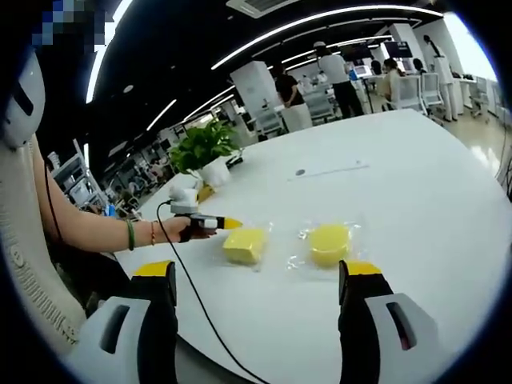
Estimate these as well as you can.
Prompt: Can I get the width of the square silicone block at pixel (245, 245) in metres? Tell me briefly.
Response: Approximately 0.096 meters.

Prompt: Which of the square silicone block at pixel (245, 245) and the round silicone block at pixel (329, 242) is at the front, depth-wise? Tell me briefly.
Response: The round silicone block.

